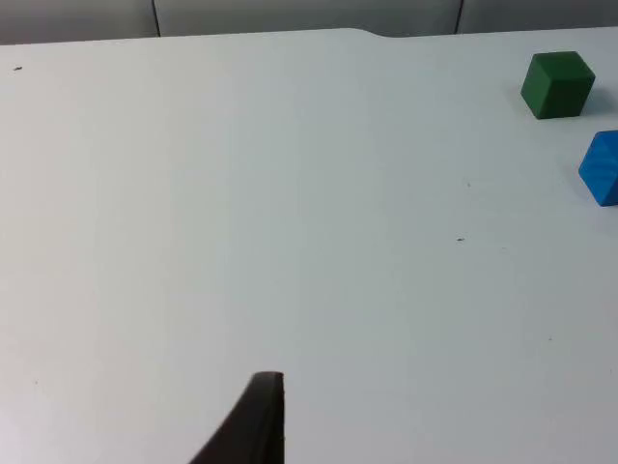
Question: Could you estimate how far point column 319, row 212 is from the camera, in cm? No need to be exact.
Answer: 56 centimetres

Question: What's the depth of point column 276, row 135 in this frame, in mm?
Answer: 633 millimetres

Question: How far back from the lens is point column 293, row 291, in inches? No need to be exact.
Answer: 20 inches

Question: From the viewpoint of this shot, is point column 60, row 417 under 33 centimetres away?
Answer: nope

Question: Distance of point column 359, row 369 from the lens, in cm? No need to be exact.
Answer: 45 centimetres

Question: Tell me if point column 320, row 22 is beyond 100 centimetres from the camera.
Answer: nope

